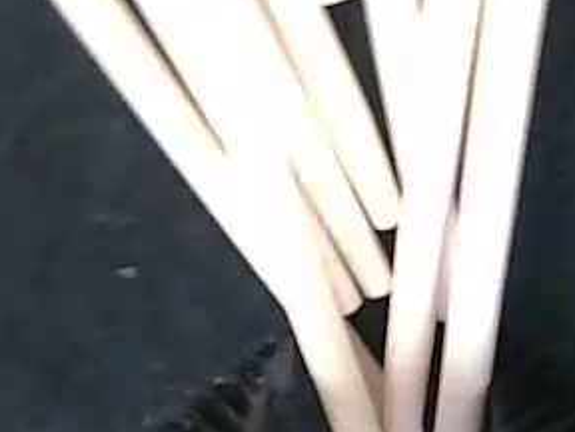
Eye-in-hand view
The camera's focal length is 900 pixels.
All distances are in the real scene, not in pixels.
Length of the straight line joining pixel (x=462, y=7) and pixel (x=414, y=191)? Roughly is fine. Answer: about 2 centimetres
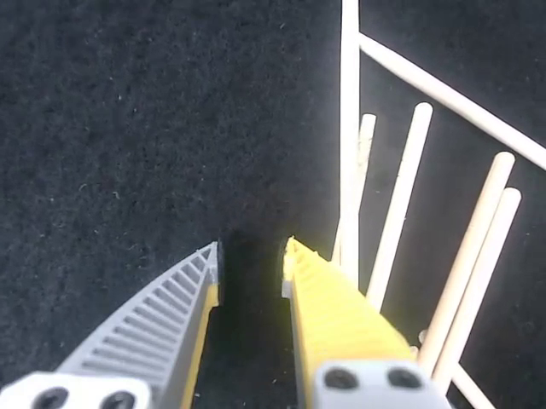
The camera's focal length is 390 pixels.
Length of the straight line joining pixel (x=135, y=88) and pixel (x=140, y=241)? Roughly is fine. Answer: about 5 centimetres
